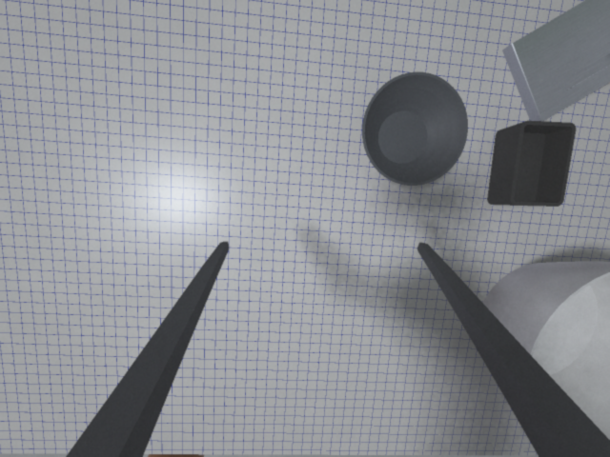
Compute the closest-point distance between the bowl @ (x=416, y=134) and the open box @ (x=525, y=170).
5 centimetres.

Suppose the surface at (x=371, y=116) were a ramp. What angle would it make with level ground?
48 deg.

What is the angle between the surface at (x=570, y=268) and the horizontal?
75 deg.

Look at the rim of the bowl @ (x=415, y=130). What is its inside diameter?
8 centimetres.

